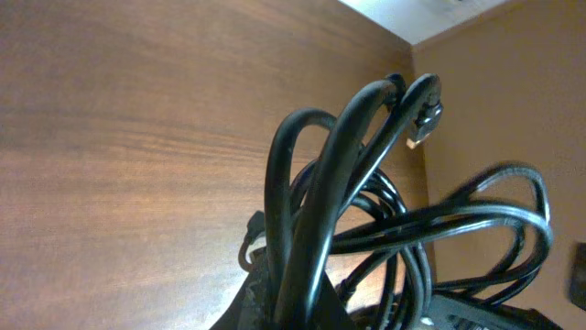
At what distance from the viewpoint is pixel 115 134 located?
384 millimetres

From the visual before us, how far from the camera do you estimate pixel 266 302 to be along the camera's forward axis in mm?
66

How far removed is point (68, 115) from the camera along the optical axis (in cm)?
35.3

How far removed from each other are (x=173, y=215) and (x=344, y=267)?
1.141ft

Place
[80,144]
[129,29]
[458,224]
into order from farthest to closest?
[129,29] → [80,144] → [458,224]

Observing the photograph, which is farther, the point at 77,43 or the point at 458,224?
the point at 77,43

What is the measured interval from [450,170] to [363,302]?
1.599ft

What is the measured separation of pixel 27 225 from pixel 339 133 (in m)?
0.389

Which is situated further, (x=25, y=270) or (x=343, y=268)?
(x=343, y=268)

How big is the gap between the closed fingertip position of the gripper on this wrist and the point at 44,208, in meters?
0.362

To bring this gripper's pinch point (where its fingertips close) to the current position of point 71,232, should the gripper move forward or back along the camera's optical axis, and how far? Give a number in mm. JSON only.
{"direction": "forward", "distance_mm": 246}

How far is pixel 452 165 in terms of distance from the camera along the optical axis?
0.883 m

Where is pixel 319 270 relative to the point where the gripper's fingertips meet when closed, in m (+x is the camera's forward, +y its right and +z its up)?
(-0.027, 0.007, 0.010)

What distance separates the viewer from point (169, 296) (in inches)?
15.82

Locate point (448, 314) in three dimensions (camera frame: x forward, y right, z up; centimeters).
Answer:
(19.0, 9.9, -9.6)

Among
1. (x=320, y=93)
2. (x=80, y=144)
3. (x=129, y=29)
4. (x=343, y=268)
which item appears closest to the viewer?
(x=80, y=144)

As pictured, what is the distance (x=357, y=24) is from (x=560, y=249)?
29.20 inches

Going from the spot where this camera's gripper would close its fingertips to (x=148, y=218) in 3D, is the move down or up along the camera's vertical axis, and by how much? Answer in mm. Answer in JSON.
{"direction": "down", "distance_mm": 37}

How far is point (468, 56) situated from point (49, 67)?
0.973 metres

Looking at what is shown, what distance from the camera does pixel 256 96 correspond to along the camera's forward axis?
54.0cm

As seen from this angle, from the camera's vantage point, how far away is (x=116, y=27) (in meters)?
0.400

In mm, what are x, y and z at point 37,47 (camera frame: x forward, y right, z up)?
(342, -297, 137)

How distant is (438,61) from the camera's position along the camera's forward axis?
3.044ft

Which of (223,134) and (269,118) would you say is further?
(269,118)

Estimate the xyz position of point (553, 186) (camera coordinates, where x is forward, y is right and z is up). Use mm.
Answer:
(709, 626, -51)

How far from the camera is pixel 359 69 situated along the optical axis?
2.506 ft

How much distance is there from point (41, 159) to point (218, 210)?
0.741 ft
